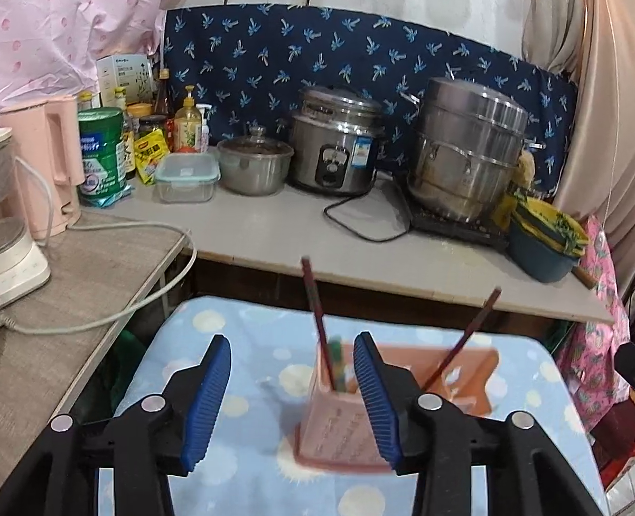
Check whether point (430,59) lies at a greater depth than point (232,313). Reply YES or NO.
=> YES
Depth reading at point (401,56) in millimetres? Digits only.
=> 841
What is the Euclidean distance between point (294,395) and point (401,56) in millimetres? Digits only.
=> 958
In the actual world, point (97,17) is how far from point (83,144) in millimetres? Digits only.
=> 404
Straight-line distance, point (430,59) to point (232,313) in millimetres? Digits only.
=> 925
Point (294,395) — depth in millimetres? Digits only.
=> 378
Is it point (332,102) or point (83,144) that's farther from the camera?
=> point (332,102)
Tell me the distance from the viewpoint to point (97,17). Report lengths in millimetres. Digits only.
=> 519
